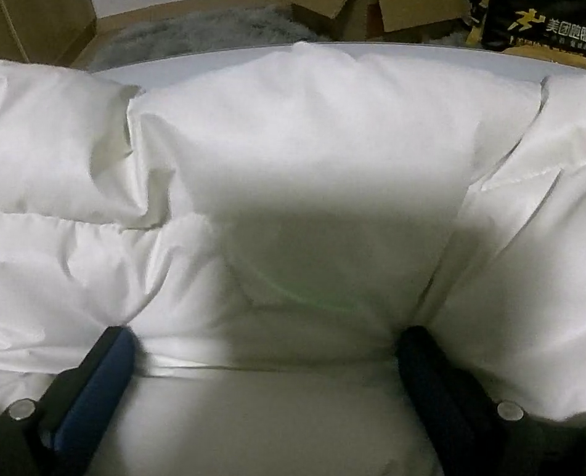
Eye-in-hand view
the point at (x=294, y=151) depth from viewpoint - 9.0 centimetres.
the point at (x=386, y=329) z distance from camera - 10.2 centimetres.
viewer distance to the point at (x=14, y=293) - 8.5 centimetres.
Euclidean the point at (x=14, y=293)–the point at (x=145, y=1) - 155.5 centimetres.
the point at (x=145, y=1) depth - 120.7 centimetres.
range to the point at (x=64, y=455) - 5.9 centimetres.
range to the point at (x=309, y=284) - 9.8 centimetres.
camera-to-point at (x=397, y=381) distance - 10.0 centimetres.
